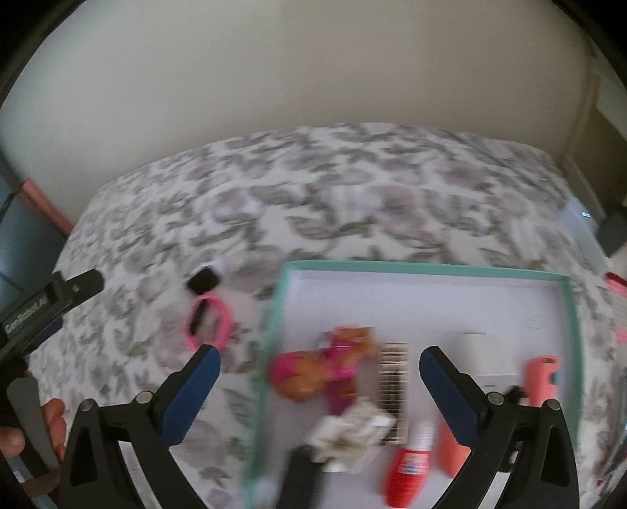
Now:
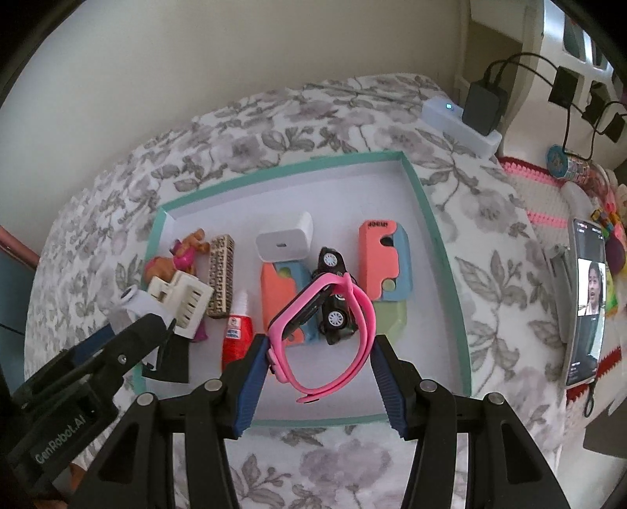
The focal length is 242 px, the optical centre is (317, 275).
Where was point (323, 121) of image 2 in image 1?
[480, 195]
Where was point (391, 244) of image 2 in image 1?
[552, 381]
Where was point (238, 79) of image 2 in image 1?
[362, 97]
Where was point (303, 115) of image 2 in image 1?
[456, 177]
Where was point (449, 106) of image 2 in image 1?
[584, 214]
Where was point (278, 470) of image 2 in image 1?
out of view
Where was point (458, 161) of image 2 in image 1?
[586, 279]
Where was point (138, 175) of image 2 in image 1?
[220, 183]
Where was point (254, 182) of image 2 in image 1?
[436, 272]
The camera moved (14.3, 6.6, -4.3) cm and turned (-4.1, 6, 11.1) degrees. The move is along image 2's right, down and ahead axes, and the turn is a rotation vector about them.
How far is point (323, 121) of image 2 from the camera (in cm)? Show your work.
In image 1: (480, 195)
Lens distortion: too large to triangulate
Depth by eye ≈ 28.6 cm
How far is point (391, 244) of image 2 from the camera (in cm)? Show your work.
In image 1: (552, 381)
Lens distortion: too large to triangulate
Depth by eye ≈ 18.2 cm
